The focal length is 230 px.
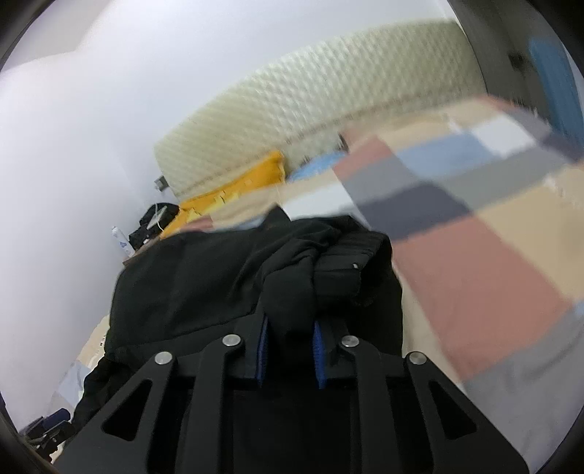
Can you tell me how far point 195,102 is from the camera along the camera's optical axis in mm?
937

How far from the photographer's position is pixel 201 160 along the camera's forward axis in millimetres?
1027

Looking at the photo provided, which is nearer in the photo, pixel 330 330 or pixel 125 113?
pixel 330 330

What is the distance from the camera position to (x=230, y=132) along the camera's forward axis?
0.930 metres

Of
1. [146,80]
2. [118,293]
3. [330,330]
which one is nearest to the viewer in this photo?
[330,330]

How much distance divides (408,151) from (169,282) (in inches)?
23.74

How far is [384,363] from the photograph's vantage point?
0.069 meters

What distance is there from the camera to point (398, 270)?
0.912 ft

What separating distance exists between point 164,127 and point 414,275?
1.378 metres

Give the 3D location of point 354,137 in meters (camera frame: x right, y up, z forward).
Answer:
(0.236, 0.373, 0.734)

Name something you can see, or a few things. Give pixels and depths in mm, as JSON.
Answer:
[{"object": "black jacket", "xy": [219, 277], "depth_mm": 172}, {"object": "ribbed cuff", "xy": [350, 266], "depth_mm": 104}]

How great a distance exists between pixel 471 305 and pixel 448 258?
0.083m

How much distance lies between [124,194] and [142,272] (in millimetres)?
1511

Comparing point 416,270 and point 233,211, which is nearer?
point 416,270

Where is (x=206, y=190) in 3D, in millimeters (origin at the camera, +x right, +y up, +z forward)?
(-431, 257, 1089)

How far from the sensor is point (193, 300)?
170mm

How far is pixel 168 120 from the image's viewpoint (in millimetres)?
1012

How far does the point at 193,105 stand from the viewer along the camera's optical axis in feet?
3.104
